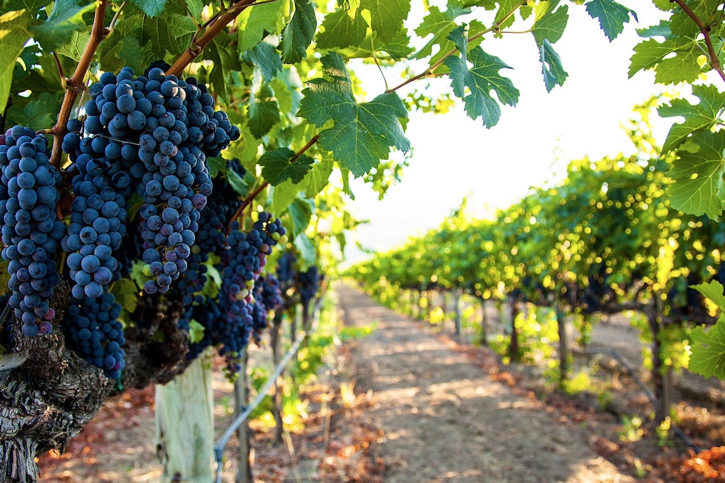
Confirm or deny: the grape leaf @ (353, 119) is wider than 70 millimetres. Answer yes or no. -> yes
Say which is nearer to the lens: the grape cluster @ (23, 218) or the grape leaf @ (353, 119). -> grape cluster
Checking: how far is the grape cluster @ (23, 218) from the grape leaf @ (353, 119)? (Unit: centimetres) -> 33.7
